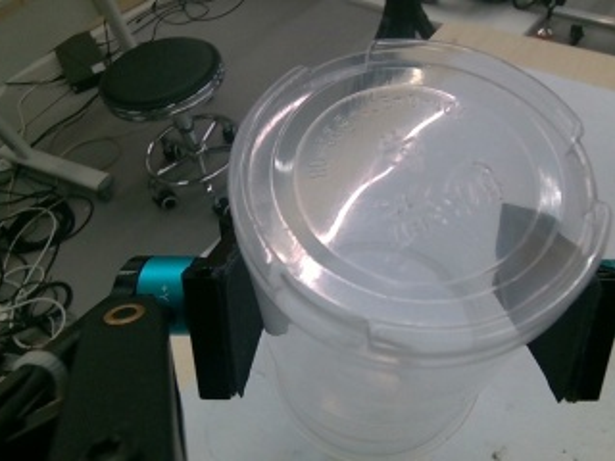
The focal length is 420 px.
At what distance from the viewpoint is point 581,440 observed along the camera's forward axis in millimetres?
296

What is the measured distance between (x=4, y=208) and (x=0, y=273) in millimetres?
302

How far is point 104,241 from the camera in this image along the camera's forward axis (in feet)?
4.514

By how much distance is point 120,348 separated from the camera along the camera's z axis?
64 mm

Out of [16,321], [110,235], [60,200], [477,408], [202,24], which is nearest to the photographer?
[477,408]

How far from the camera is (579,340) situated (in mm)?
78

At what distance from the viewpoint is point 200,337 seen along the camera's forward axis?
0.084 meters

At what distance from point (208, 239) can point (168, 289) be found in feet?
4.137

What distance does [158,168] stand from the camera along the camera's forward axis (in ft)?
4.862

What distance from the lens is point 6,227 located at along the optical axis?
4.838 feet

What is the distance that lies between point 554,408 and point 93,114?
6.385 ft

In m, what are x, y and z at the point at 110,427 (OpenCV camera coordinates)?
(-0.023, 0.023, 0.051)

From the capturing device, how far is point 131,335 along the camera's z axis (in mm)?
67

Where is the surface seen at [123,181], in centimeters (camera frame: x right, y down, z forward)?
(-63.8, -17.2, 152.9)

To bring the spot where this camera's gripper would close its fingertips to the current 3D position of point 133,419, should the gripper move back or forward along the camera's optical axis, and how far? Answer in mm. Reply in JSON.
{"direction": "back", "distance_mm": 60}

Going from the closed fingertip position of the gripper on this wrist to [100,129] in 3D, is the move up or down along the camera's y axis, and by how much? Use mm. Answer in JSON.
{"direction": "up", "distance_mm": 409}

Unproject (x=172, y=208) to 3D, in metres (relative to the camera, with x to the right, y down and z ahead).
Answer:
(-0.439, -0.073, 1.415)

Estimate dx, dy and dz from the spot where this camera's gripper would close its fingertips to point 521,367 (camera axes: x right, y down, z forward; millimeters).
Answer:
(160, 109, 223)

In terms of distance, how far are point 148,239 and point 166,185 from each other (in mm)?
183

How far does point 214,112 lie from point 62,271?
2.544 feet

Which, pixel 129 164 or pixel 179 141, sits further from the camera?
pixel 129 164

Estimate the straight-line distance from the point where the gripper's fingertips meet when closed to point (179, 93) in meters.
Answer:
1.050

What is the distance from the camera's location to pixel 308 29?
1958mm

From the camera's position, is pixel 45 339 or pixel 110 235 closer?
pixel 45 339

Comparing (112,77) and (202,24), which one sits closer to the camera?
(112,77)

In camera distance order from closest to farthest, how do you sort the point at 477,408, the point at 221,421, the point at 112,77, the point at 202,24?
the point at 477,408 → the point at 221,421 → the point at 112,77 → the point at 202,24

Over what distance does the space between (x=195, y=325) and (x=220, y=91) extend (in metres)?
1.801
